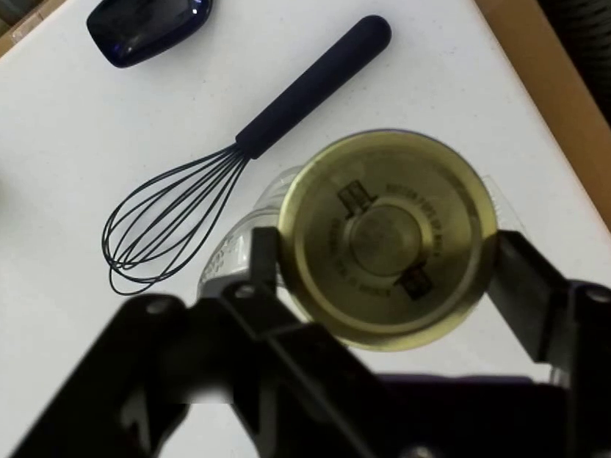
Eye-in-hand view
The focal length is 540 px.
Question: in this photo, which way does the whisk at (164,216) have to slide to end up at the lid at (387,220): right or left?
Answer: Right.

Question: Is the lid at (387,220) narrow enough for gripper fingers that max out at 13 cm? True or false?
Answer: True.

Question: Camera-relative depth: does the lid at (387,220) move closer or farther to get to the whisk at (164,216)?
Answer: Farther.

